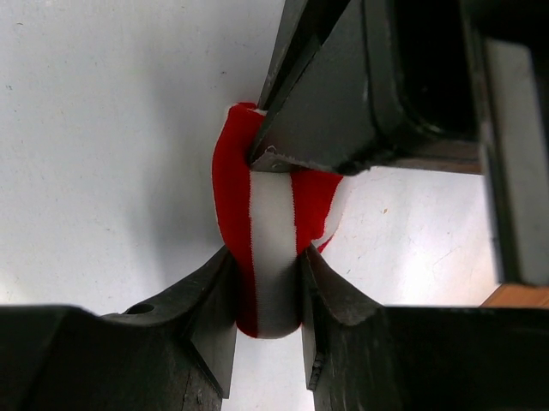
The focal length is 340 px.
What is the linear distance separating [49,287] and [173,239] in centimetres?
5.1

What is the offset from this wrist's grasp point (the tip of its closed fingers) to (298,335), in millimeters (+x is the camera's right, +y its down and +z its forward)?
(16, 60, 50)

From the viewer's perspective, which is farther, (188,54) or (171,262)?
(171,262)

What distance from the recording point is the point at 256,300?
0.118m

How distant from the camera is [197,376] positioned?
7.2cm

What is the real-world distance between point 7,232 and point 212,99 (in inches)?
3.38

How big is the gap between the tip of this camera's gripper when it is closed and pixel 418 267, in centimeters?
11.0

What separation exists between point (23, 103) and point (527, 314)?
13.1cm

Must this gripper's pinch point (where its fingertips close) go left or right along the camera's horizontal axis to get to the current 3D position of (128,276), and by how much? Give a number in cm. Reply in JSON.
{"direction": "left", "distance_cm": 5.9}

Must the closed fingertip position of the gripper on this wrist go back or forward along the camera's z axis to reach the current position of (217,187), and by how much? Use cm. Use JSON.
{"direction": "back", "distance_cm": 3.0}

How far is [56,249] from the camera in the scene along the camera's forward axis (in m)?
0.126

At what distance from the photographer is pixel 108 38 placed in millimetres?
101

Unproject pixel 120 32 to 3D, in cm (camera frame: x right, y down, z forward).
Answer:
(-4.9, -5.2, 10.2)

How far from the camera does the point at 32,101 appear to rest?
0.102m

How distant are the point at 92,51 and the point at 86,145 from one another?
0.030 m

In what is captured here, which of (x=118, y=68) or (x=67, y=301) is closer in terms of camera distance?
(x=118, y=68)

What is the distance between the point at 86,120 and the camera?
0.359ft

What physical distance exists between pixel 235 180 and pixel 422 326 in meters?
0.089

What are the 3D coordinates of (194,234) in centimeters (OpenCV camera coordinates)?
(-3.7, 1.3, 14.3)

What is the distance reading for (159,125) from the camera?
0.388 ft

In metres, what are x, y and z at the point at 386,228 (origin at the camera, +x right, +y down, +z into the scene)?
(0.057, 0.013, 0.182)

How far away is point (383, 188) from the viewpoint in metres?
0.168

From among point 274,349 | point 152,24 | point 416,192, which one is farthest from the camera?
point 274,349

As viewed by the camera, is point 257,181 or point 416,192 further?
point 416,192

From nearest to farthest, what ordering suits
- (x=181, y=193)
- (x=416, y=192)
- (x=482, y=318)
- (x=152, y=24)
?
(x=482, y=318) → (x=152, y=24) → (x=181, y=193) → (x=416, y=192)

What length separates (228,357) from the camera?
0.110 metres

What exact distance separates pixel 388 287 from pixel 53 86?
0.193 meters
